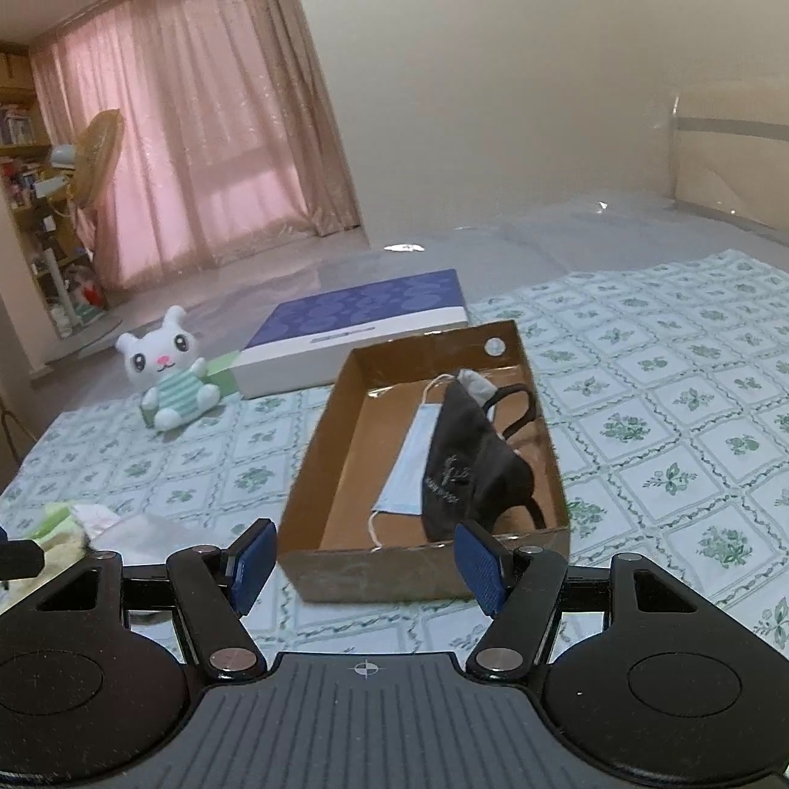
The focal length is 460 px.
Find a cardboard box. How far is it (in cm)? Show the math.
Pixel: (300, 349)
Opposite edges: (235, 360), (464, 303)
Size in the image = √((464 - 235)² + (360 - 303)²) = 236 px
True size ≈ 35.7 cm
Depth = focal length · true size / size in the image = 460 · 35.7 / 236 = 69.6 cm
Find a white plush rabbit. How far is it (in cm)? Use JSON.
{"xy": [162, 363], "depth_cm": 63.8}
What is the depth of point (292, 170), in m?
1.89
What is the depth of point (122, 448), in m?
0.66
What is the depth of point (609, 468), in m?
0.38
